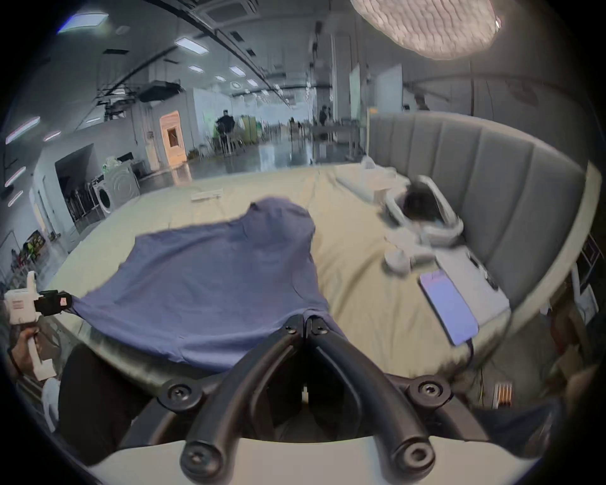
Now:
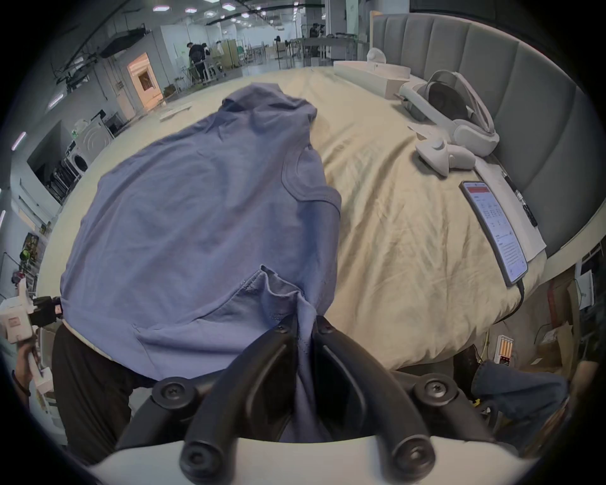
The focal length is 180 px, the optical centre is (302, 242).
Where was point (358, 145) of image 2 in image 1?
[342, 260]
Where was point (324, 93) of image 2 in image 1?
[325, 205]
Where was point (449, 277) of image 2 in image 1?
[394, 348]
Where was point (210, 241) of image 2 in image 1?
[246, 322]
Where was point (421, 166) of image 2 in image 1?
[387, 271]
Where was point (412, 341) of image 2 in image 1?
hidden
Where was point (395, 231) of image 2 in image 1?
[358, 322]
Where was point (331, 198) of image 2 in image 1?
[318, 304]
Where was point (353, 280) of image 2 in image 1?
hidden
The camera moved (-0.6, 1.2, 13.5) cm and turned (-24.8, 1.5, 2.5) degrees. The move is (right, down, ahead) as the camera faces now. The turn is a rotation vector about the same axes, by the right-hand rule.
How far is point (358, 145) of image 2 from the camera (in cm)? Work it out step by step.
In image 1: (342, 260)
Lens distortion: too large to triangulate
Estimated depth: about 22.9 cm
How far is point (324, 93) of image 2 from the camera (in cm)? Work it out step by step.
In image 1: (325, 205)
Lens distortion: too large to triangulate
Estimated depth: about 35.3 cm
